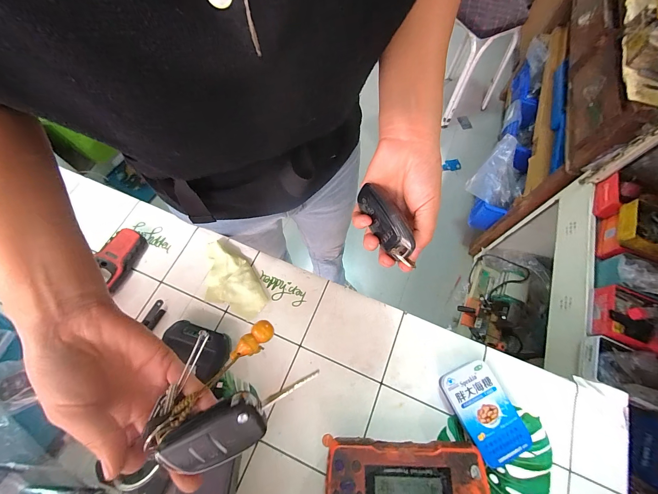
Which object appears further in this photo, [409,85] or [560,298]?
[560,298]

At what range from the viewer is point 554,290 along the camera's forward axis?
0.651 meters

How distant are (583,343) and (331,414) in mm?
495

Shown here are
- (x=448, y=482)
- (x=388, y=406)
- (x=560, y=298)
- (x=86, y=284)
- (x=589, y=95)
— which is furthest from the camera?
(x=589, y=95)

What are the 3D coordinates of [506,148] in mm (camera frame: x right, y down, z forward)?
(643, -356, 1005)

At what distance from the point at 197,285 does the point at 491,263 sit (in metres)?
1.094

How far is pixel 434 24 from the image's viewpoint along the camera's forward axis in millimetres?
238

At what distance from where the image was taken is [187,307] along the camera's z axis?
0.408 metres

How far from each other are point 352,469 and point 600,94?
0.969 meters

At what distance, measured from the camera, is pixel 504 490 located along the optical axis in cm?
32.8

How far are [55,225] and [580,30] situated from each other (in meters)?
1.378

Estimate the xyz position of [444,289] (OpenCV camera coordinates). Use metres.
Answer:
(0.481, 0.178, 1.154)

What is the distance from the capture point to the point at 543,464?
33.8cm

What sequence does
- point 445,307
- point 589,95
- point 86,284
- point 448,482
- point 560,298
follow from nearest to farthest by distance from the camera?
point 86,284, point 448,482, point 560,298, point 589,95, point 445,307

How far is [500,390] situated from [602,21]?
1.090 meters

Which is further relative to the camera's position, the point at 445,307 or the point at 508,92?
the point at 508,92

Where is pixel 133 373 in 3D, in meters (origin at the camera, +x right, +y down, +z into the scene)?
(-0.147, 0.095, 0.208)

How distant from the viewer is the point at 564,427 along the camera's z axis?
0.353 m

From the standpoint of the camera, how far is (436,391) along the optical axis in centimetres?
36.9

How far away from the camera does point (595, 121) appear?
0.670m

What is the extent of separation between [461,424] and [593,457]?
161mm

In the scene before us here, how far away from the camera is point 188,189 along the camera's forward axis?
0.296 m

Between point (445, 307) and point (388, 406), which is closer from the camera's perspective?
point (388, 406)
